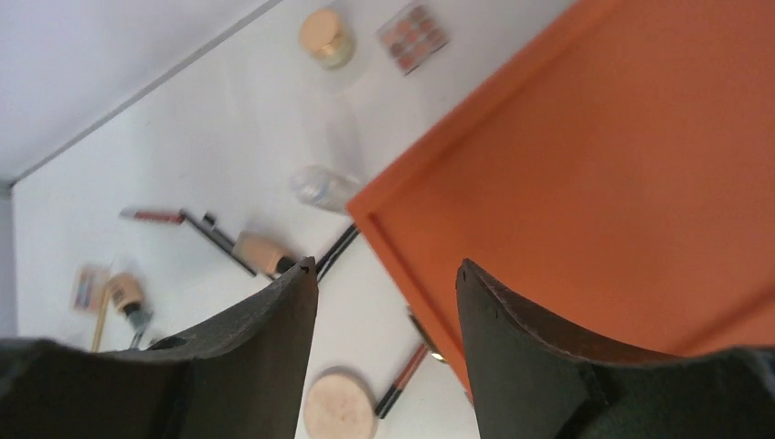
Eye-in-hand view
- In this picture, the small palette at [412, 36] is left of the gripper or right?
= right
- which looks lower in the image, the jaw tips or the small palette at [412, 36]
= the jaw tips
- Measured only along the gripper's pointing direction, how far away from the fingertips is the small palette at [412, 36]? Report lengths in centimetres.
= 37.9
